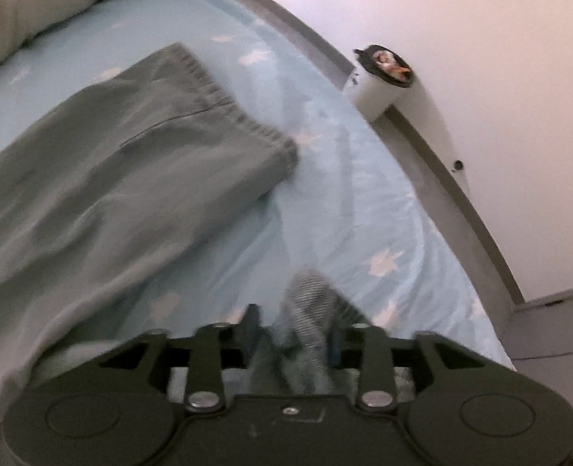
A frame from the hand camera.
The light blue bed sheet seen at (x=323, y=193) appears at a camera distance of 25 centimetres.
Of the pair the spot at (x=444, y=225) and the spot at (x=332, y=235), the one farther out is the spot at (x=444, y=225).
Along the camera's viewing axis, the spot at (x=106, y=201) is 20 centimetres out.
Along the optical axis, the spot at (x=469, y=185) is offset behind the spot at (x=258, y=138) by 77 centimetres.
